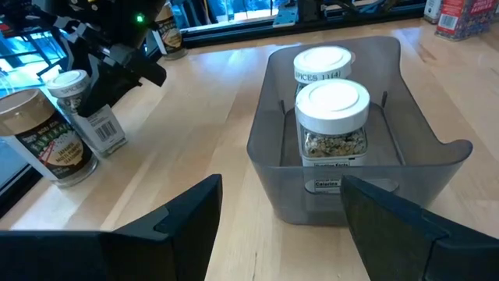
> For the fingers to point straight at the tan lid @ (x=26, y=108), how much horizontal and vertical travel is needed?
Left: 241 mm / up: 1 mm
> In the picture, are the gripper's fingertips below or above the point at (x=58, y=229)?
Above
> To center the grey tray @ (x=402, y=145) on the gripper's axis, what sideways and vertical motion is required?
Right: 142 mm / down: 33 mm
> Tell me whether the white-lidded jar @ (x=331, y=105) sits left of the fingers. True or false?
False
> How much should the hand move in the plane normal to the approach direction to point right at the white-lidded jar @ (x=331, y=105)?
Right: 38 mm / up: 25 mm
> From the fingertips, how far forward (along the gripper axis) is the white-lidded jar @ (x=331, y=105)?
54 mm
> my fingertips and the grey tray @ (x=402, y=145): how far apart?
203 mm
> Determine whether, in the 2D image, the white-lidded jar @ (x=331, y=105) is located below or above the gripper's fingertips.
Above
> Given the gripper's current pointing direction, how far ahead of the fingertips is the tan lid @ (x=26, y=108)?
155 mm
